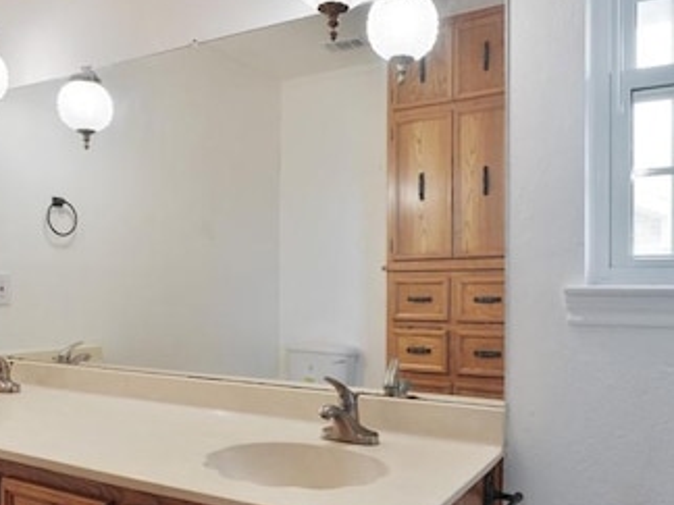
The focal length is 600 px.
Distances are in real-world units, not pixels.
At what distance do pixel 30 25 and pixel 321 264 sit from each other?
146 cm

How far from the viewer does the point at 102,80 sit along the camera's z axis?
203 centimetres

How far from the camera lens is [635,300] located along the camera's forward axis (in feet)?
3.81

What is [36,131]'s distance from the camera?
7.28 ft

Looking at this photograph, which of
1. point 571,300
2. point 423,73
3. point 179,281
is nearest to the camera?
point 571,300

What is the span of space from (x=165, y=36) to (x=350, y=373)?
1.16 metres

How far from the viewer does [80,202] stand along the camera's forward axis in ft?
7.00

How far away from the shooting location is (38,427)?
4.96ft

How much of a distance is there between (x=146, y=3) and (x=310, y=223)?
3.00 feet

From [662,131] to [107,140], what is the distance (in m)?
1.68

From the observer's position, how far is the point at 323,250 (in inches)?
62.2

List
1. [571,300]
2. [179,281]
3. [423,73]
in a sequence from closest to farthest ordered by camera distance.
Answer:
[571,300], [423,73], [179,281]

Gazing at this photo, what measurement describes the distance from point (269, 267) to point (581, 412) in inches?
34.8

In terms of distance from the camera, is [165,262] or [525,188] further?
[165,262]

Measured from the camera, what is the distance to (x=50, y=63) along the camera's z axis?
214 centimetres

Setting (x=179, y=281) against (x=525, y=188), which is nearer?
(x=525, y=188)

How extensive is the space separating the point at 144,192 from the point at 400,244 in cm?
95

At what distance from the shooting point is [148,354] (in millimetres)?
1918

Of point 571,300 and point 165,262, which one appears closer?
point 571,300

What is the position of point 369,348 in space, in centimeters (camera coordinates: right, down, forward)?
(8, 24, 149)

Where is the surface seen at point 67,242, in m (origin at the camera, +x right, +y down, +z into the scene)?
(-0.96, -0.03, 2.16)

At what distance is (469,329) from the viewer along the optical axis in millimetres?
1363

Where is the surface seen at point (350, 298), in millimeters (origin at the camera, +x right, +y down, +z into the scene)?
(37, 121, 1538)
